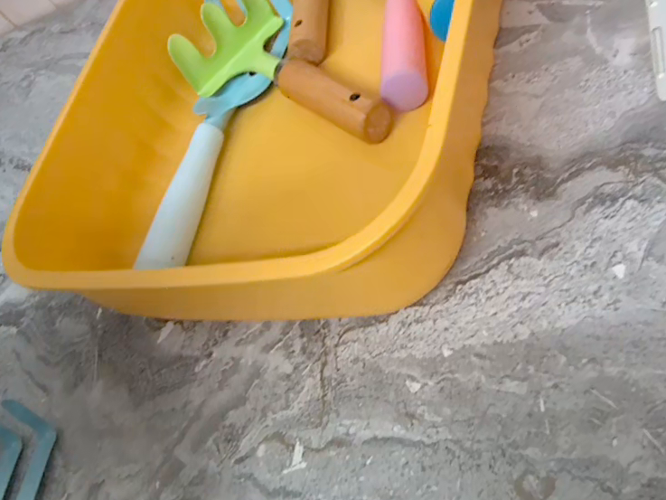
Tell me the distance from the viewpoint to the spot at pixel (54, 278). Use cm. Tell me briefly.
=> Roughly 29.7cm.
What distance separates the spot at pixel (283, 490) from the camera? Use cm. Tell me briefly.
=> About 26.8cm.
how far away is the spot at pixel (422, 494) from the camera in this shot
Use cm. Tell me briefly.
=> 23.4cm or so.
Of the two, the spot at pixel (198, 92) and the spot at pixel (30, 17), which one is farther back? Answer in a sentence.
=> The spot at pixel (30, 17) lies farther out.
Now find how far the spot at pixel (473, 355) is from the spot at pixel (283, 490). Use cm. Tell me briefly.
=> Somewhere around 10.0cm.
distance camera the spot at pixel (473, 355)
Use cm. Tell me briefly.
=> Roughly 25.0cm from the viewpoint.
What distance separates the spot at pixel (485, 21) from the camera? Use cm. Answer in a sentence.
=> The camera is 28.4cm from the spot at pixel (485, 21).
